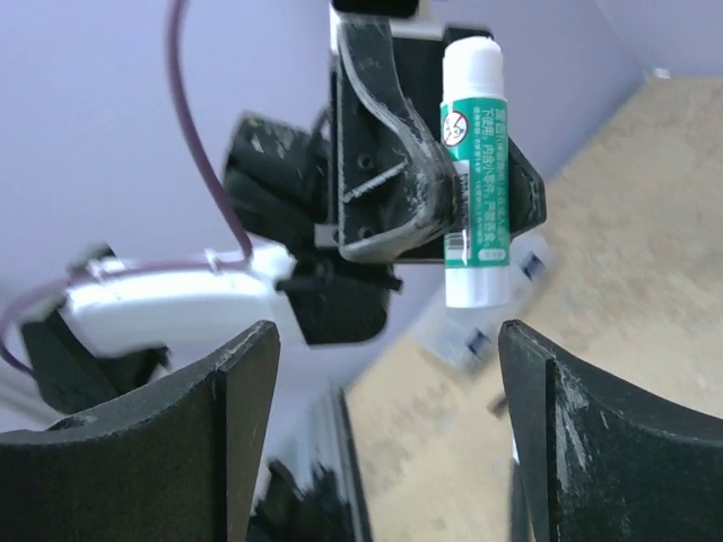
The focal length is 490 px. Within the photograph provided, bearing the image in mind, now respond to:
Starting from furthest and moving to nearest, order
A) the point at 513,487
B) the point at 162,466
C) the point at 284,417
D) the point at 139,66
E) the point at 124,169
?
1. the point at 284,417
2. the point at 124,169
3. the point at 139,66
4. the point at 513,487
5. the point at 162,466

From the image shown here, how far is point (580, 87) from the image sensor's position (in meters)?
0.749

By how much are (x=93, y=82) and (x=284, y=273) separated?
20.22 inches

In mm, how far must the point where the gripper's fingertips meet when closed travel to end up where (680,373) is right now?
377

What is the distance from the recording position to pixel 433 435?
60.6cm

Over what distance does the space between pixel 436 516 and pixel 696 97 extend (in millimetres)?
612

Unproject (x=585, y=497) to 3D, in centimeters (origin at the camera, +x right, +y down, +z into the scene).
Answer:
(3.8, 3.8, 7.9)

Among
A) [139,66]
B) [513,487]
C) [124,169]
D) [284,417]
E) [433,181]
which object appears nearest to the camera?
[433,181]

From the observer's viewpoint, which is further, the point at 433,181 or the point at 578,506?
the point at 433,181

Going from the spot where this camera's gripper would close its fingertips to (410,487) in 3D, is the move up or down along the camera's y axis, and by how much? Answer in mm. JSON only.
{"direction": "down", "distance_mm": 231}

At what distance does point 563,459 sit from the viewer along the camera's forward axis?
8.9 centimetres

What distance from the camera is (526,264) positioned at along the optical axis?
0.602 meters

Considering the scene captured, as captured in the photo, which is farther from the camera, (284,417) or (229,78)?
(284,417)

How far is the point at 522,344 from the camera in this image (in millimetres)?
123

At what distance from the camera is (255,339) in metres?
0.133

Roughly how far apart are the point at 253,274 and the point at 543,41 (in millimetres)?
615

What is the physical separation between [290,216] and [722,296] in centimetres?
38.9

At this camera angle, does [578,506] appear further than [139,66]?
No

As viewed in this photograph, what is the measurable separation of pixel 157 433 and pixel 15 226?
80.1 centimetres

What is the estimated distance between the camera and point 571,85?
746 millimetres

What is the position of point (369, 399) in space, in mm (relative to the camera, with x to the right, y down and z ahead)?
(15, 203, 776)

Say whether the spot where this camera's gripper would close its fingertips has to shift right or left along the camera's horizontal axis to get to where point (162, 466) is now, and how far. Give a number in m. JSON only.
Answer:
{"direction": "left", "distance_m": 0.038}

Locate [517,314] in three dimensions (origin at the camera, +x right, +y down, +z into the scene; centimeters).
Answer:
(20.2, 5.6, 61.9)

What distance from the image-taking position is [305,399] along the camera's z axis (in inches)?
35.76

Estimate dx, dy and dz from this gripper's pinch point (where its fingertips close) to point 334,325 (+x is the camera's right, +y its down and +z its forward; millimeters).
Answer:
(-26, 9, 188)

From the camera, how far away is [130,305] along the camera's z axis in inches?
14.60

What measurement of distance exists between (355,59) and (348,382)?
764 mm
